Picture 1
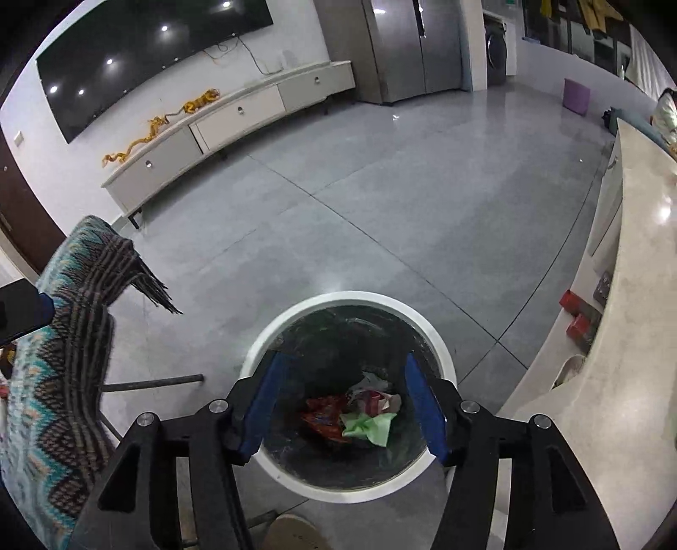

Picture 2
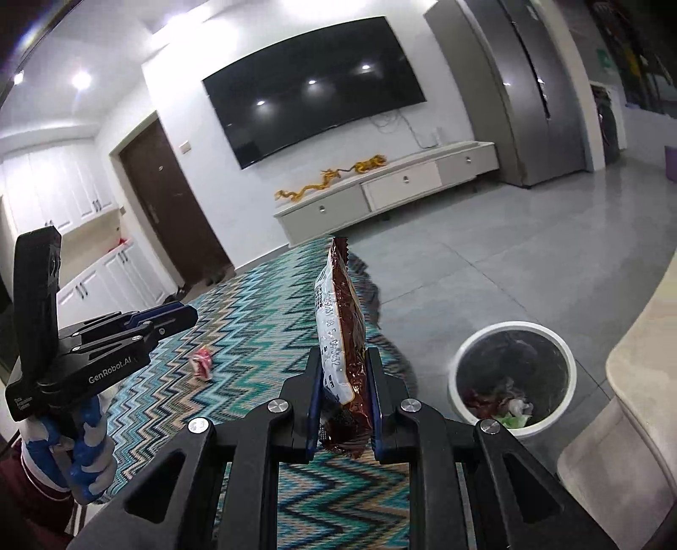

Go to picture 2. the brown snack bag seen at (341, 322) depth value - 11 centimetres
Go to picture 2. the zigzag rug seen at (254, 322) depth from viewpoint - 42 centimetres
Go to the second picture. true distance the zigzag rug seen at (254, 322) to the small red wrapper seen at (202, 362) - 11 centimetres
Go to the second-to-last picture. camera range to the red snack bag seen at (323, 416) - 37 centimetres
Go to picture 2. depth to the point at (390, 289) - 121 centimetres
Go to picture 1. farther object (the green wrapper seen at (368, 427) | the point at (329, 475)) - the green wrapper seen at (368, 427)
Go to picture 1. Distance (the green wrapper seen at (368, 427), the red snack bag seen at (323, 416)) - 7 centimetres
